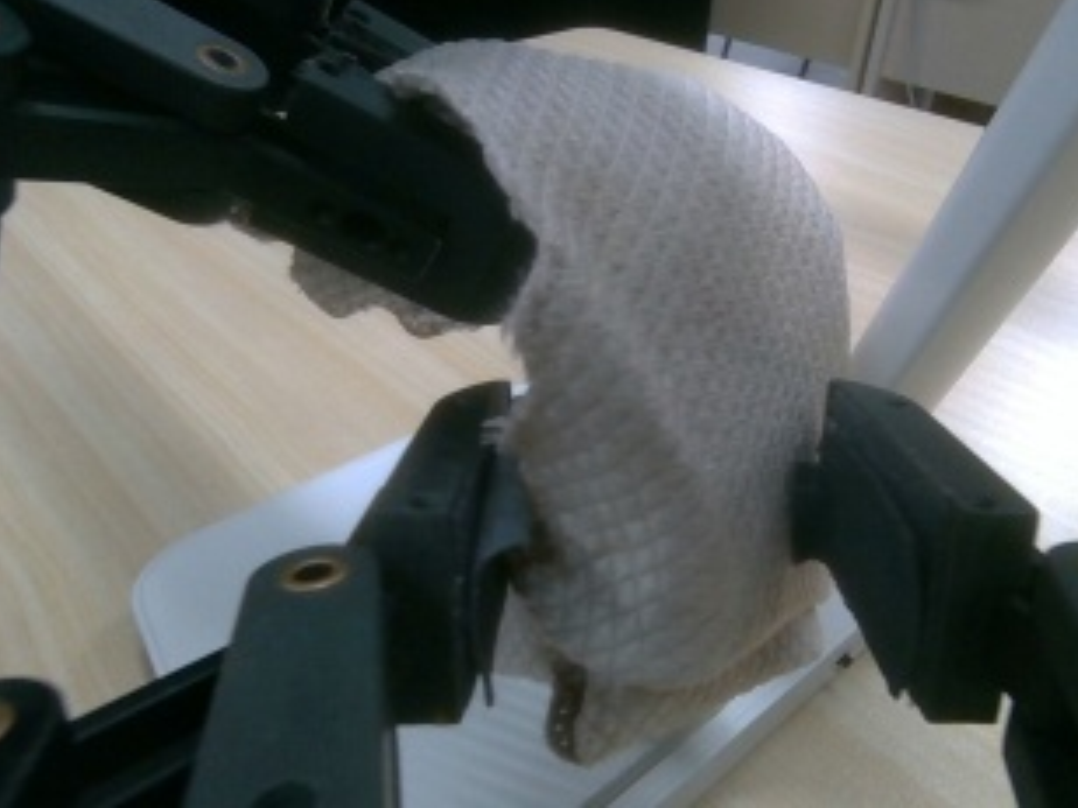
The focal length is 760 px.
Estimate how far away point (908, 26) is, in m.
1.552
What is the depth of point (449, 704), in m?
0.068
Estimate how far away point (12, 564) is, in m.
0.196
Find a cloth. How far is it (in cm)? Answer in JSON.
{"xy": [677, 327], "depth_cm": 8.3}
